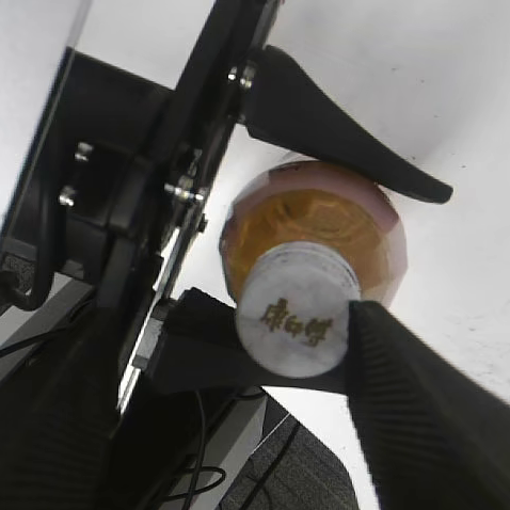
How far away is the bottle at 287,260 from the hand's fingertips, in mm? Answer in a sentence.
The bottle at 287,260 is located 24 mm from the end effector's fingertips.
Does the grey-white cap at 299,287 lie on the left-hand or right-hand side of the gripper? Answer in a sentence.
To bring the tool in line with the grey-white cap at 299,287, nudge it right.
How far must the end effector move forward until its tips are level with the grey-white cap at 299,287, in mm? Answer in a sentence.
Ignoring sideways offset, the grey-white cap at 299,287 is ahead of the fingertips along the gripper's axis by 6 mm.
